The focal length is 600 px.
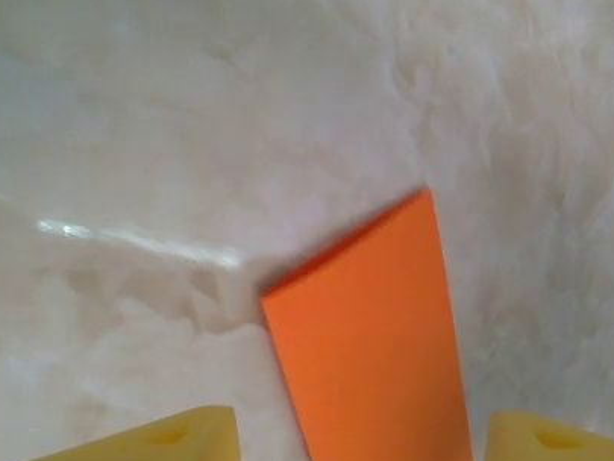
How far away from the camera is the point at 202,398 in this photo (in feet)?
0.641

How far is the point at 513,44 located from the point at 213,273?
0.190m

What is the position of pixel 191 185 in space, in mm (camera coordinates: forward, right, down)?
(181, -34, -13)

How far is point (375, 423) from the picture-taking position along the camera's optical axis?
0.254 m

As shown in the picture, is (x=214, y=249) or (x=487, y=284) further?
(x=487, y=284)

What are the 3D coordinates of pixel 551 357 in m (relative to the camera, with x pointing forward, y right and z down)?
(0.358, 0.151, 0.078)

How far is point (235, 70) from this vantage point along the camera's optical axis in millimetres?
185

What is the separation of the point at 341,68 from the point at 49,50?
0.099 metres

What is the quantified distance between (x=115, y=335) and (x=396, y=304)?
121mm

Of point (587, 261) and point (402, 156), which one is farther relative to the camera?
point (587, 261)

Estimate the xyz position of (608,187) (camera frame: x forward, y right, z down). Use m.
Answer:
(0.381, 0.201, -0.029)

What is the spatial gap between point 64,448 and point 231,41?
12.5cm

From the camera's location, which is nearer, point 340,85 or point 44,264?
point 44,264

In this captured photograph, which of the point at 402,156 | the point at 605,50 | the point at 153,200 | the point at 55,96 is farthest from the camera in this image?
the point at 605,50

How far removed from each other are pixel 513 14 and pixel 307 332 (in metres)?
0.183

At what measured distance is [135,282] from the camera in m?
0.174

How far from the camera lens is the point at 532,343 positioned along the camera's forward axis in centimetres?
34.0

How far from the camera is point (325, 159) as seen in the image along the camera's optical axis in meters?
0.214

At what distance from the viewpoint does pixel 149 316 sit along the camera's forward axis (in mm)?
178

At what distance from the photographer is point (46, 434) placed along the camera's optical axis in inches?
6.47

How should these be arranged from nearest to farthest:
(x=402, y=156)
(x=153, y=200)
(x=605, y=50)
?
(x=153, y=200), (x=402, y=156), (x=605, y=50)

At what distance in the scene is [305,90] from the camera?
0.203 meters
